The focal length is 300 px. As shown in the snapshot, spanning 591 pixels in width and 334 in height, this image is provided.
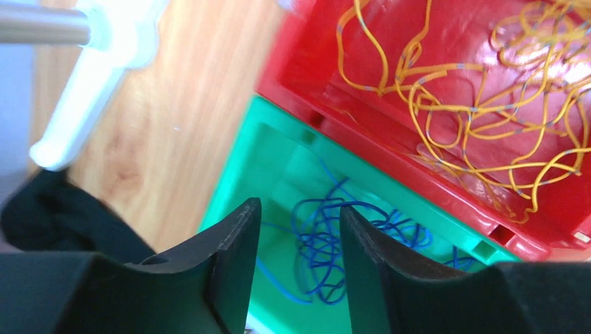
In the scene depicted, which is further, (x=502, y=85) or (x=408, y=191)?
(x=502, y=85)

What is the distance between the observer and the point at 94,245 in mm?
343

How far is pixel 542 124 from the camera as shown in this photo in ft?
0.538

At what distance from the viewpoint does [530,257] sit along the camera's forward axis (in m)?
0.116

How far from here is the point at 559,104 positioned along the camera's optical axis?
0.159m

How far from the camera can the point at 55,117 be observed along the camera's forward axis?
30.0 cm

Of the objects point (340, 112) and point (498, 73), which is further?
point (498, 73)

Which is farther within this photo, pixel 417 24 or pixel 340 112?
pixel 417 24

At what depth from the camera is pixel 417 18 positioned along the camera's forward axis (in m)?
0.175

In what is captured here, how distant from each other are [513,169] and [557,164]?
0.021 metres

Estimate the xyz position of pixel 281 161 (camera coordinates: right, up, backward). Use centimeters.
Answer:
(-1.3, 0.6, -21.5)

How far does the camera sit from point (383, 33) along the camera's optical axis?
18.4 cm

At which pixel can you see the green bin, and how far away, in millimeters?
(275, 149), 188 millimeters

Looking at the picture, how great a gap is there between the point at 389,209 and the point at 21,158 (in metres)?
0.447

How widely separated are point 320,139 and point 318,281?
122mm

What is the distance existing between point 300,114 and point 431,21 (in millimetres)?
103

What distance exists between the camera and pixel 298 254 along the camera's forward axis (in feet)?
0.750

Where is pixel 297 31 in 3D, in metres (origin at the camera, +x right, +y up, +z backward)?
(-0.001, 0.059, -0.128)
